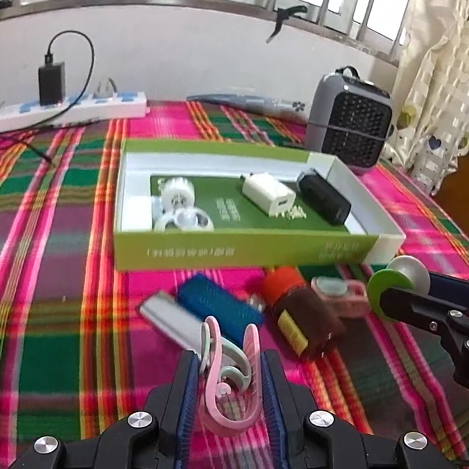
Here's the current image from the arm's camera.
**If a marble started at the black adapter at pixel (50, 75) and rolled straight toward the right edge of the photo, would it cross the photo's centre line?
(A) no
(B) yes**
B

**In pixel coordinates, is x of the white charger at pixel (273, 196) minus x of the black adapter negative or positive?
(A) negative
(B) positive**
B

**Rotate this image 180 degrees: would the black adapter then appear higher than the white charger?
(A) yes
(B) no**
B

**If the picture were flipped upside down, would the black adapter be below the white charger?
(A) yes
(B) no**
A

